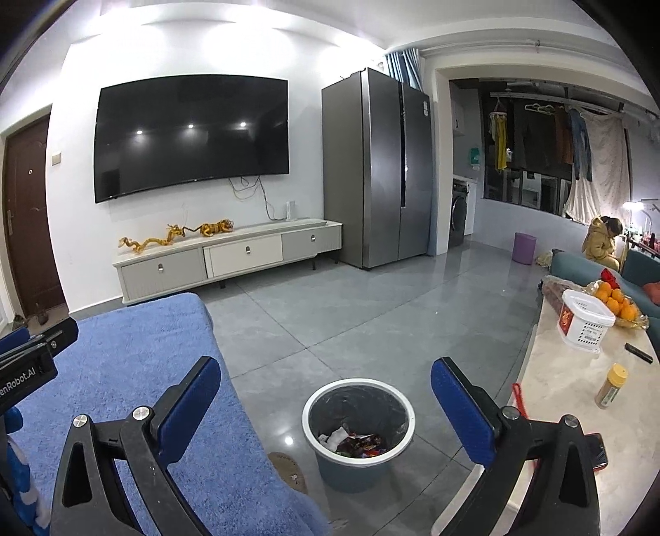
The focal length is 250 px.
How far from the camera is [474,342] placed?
3.756 ft

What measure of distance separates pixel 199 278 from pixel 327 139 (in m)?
1.62

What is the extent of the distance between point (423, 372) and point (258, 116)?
205.2 cm

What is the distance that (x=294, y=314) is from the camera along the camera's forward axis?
1462 mm

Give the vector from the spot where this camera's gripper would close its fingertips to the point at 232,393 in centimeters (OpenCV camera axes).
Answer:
(-12.8, 10.8, 17.8)

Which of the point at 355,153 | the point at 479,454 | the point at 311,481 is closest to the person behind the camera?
the point at 479,454

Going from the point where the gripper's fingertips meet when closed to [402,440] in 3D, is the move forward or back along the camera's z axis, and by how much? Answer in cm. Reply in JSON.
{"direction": "forward", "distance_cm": 29.9}

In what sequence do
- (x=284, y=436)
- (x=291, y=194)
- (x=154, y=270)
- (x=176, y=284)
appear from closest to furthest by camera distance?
(x=284, y=436)
(x=154, y=270)
(x=176, y=284)
(x=291, y=194)

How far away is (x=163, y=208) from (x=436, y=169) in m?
2.50

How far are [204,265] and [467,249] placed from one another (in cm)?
301.3

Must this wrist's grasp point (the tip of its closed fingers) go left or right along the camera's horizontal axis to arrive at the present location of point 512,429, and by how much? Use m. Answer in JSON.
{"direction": "right", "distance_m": 0.059}

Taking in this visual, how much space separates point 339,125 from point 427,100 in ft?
3.34

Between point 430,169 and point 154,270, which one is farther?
point 430,169

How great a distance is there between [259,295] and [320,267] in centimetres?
70.1

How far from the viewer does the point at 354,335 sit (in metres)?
1.26

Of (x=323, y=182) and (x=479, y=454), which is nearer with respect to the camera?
(x=479, y=454)

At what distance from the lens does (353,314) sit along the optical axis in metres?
1.46

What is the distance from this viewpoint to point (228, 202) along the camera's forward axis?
71.02 inches

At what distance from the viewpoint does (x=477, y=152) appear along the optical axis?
287.5cm

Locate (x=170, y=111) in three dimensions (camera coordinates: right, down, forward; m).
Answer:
(-1.095, -1.236, 1.211)

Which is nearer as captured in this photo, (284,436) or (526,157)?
(284,436)

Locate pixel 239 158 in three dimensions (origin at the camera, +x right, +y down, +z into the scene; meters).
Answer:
(-0.659, -0.984, 1.676)

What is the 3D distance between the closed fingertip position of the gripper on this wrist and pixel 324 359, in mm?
1002

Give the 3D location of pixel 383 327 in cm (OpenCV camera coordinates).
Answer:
(30.8, 21.7, 132.2)

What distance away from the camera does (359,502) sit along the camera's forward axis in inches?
19.31

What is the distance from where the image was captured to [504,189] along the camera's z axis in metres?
2.80

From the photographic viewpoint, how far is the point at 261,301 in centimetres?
161.6
